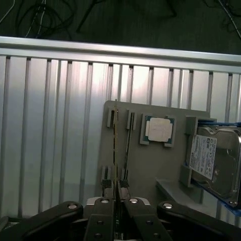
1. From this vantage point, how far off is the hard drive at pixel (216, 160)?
Its depth is about 294 mm.
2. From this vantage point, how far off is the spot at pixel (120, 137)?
Its depth is about 381 mm.
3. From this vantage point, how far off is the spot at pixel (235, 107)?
Its depth is about 414 mm.
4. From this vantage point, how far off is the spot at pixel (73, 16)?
Its depth is about 1196 mm.
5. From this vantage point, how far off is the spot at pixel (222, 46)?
Its depth is about 1290 mm.
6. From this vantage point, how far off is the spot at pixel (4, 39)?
Its depth is about 362 mm.
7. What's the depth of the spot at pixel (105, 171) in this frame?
364 mm or so.
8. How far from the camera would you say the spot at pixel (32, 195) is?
About 371 mm from the camera.
